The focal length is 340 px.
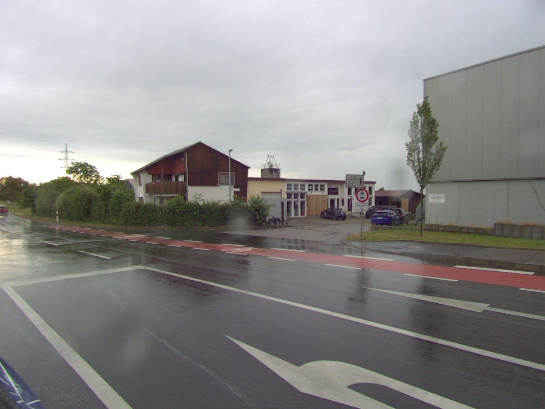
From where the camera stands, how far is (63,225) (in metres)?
31.4

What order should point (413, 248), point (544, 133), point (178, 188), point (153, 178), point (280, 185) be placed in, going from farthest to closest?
point (153, 178)
point (280, 185)
point (178, 188)
point (544, 133)
point (413, 248)

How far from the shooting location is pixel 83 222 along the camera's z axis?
3336 cm

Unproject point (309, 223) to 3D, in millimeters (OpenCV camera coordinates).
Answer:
(4236, 2109, 39479)

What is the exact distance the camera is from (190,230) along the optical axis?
86.0 ft

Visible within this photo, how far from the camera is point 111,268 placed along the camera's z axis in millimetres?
29213

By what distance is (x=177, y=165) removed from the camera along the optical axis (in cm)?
4157

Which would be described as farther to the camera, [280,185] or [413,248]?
[280,185]

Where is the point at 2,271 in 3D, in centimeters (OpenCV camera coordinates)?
(-647, 156, 820)

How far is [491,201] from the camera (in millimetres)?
21782

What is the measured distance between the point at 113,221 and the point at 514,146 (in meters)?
29.3

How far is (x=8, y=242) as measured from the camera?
1571cm

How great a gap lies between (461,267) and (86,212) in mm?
34173

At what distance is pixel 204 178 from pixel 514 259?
32.6 m

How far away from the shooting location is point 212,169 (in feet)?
124

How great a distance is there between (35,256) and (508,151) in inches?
970

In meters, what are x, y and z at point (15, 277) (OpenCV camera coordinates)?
(-5.61, 1.54, 7.44)

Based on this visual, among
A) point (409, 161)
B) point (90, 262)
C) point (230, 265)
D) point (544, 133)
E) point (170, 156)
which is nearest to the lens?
point (409, 161)

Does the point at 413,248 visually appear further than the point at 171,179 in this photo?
No

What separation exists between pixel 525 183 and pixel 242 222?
63.2 ft

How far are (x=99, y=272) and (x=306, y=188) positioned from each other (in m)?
26.2

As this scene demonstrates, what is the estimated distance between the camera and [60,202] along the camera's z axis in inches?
1405
